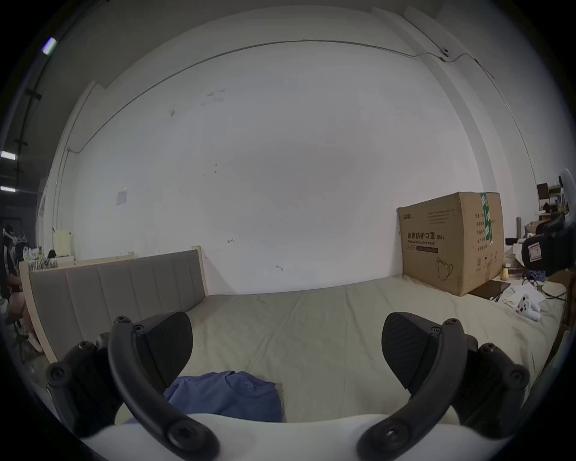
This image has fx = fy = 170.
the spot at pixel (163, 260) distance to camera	760 mm
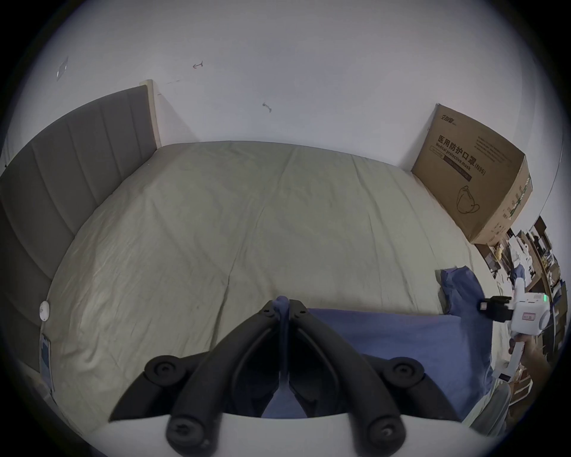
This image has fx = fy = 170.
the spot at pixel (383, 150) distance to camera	787 mm
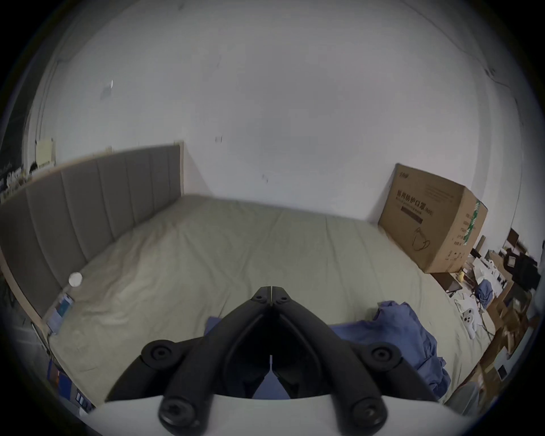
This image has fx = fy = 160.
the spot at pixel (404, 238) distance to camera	798 mm
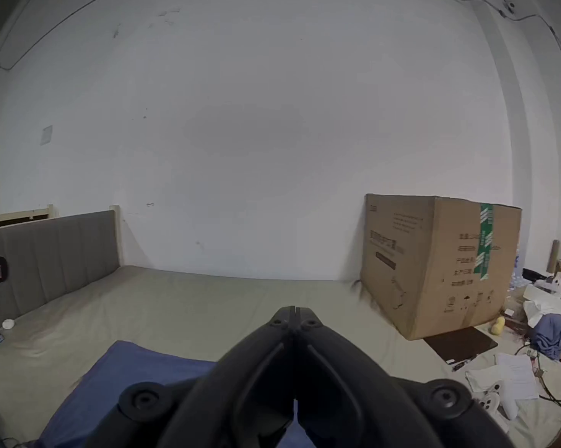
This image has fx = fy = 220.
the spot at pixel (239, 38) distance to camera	1028 mm
